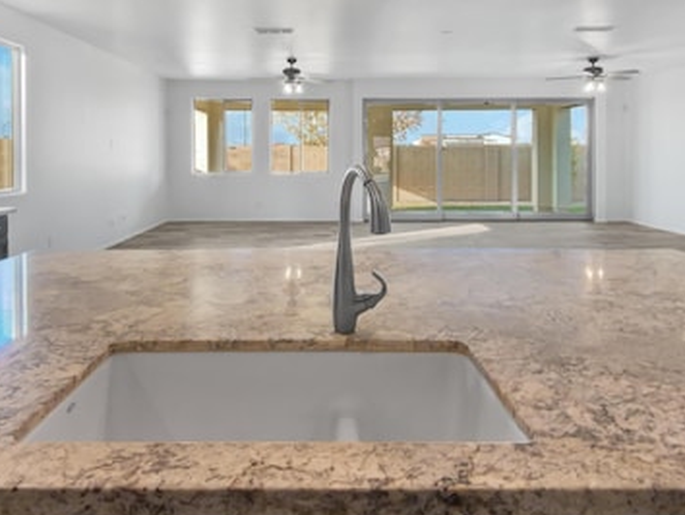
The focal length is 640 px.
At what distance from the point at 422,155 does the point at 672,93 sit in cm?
390

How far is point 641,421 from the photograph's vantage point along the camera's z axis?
2.54 ft

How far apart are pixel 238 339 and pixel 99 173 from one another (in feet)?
24.1

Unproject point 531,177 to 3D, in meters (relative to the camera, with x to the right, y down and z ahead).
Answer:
(3.29, -1.43, 11.21)

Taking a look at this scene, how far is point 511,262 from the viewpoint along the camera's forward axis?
195 cm

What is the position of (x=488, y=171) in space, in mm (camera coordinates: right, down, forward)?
(2549, -1534, 11179)

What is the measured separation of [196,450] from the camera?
69 centimetres

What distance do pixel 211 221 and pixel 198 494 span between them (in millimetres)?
10604

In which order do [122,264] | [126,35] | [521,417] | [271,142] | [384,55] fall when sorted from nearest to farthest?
[521,417] → [122,264] → [126,35] → [384,55] → [271,142]

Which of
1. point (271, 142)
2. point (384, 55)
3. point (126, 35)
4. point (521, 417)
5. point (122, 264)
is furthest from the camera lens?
point (271, 142)

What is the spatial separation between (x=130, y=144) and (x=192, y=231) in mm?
1659

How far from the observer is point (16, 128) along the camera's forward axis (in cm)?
575

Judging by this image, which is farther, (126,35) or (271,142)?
(271,142)

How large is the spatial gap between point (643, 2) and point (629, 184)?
20.0 feet

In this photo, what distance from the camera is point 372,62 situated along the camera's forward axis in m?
8.70

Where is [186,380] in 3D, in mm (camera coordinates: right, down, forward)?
(-274, 212, 1124)

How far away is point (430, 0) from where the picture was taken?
17.6 feet

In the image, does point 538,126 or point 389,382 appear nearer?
point 389,382

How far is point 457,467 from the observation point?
0.66 metres

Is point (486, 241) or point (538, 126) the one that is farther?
point (538, 126)

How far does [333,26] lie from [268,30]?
27.3 inches

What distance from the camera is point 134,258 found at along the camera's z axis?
2.00m

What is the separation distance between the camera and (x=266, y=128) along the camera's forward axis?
1080 centimetres
